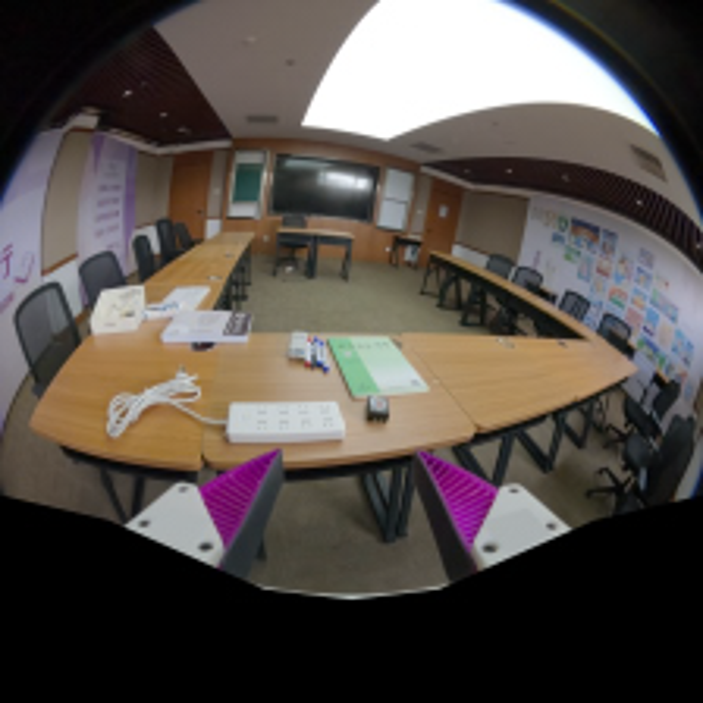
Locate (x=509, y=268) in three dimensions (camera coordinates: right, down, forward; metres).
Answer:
(2.721, -1.412, 4.014)

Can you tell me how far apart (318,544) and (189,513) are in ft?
3.65

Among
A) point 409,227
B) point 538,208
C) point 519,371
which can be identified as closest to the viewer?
point 519,371

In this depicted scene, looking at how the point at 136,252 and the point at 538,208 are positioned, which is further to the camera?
the point at 538,208

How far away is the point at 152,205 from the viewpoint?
12.085ft

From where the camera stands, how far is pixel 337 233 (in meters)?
4.05

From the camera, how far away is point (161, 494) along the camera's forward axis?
912 millimetres

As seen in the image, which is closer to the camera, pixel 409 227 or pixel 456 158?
pixel 456 158

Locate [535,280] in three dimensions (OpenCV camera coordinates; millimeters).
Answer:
(2631, -998, 3207)

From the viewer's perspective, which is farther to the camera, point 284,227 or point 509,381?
point 284,227

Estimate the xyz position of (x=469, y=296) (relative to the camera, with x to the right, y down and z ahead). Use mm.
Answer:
(1584, -727, 3433)

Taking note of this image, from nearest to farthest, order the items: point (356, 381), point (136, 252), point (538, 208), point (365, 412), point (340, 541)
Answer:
1. point (365, 412)
2. point (356, 381)
3. point (340, 541)
4. point (136, 252)
5. point (538, 208)

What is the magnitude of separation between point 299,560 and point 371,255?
614.5 centimetres

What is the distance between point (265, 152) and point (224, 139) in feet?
3.22

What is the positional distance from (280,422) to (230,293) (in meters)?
1.72

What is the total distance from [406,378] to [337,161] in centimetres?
578.1

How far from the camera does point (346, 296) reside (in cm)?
362.1

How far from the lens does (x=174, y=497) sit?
8.0 cm

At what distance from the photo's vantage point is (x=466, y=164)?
424.3cm

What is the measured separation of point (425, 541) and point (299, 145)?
6271 millimetres

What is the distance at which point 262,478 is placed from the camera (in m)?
0.11

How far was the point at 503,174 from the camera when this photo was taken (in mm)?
3886

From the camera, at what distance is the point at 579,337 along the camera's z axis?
170.0cm
